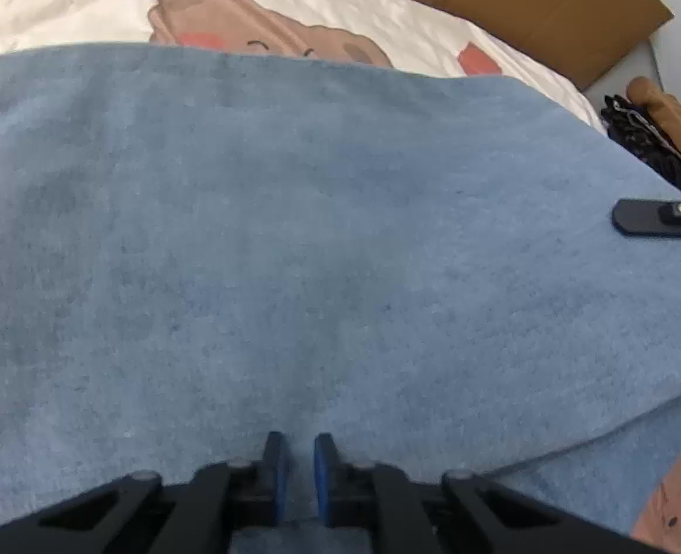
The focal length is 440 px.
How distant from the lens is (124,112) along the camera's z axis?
0.17 metres

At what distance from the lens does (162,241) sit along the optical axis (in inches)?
6.20

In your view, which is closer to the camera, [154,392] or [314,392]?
[154,392]

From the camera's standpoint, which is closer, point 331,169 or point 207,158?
point 207,158

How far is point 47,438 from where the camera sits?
0.10 meters

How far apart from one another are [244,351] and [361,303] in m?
0.06

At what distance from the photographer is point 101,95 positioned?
16.9 cm

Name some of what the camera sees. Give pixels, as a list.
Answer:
- bed [5, 4]

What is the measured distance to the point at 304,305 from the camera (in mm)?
168

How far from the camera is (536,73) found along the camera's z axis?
0.43m

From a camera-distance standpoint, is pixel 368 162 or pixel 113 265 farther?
pixel 368 162

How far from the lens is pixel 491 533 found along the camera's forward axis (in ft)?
0.22

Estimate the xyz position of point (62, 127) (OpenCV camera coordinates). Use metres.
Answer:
(-0.117, -0.070, 0.152)

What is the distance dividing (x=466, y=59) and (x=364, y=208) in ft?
0.93

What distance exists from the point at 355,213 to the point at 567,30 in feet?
1.50

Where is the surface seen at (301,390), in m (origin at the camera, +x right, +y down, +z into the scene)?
(-0.014, 0.040, 0.149)

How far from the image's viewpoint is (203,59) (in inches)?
8.11

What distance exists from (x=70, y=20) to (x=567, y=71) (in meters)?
0.56
